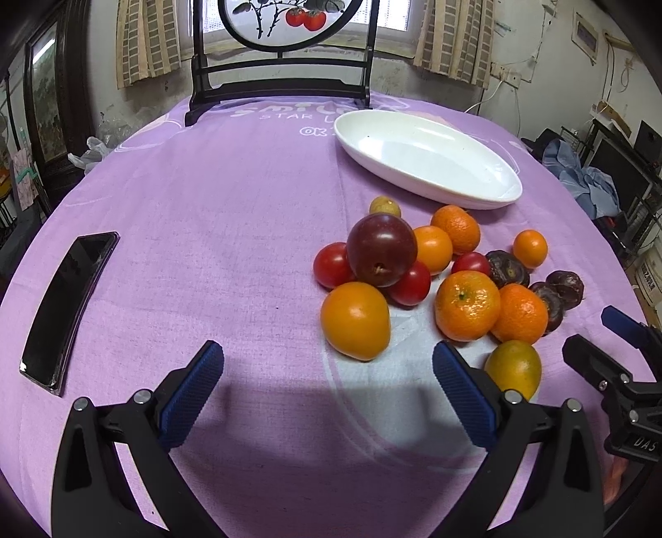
Of the point at [418, 385] and the point at [179, 237], which is a longer way from the camera? The point at [179, 237].
Of the point at [304, 485] and the point at [411, 321], which is a longer way from the camera? The point at [411, 321].
Of the point at [112, 250] and the point at [492, 354], which is a longer way from the camera? The point at [112, 250].
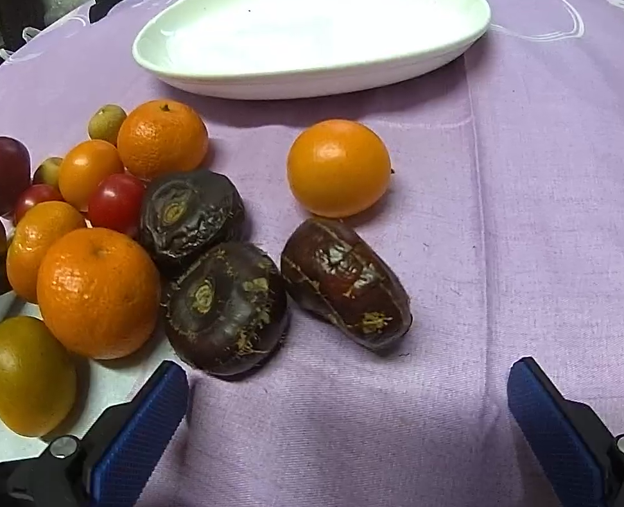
Of the point at [33, 152] and the point at [223, 388], which is a longer way from the camera? The point at [33, 152].
Of the point at [375, 168] and the point at [183, 343], which is a longer way from the camera? The point at [375, 168].
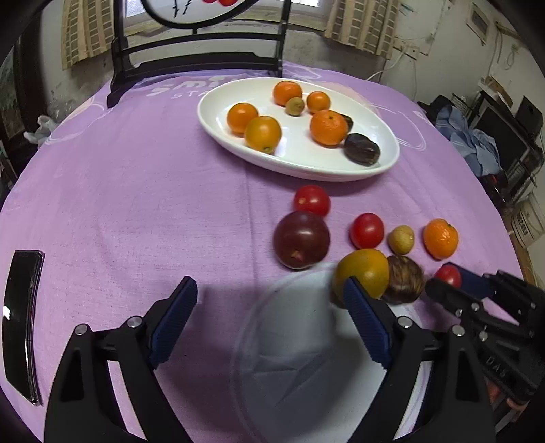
Of the point at [114, 320] and the point at [172, 115], which is a longer way from the camera? The point at [172, 115].
Of the point at [286, 389] and the point at [399, 266], which is a longer way from the camera? The point at [399, 266].
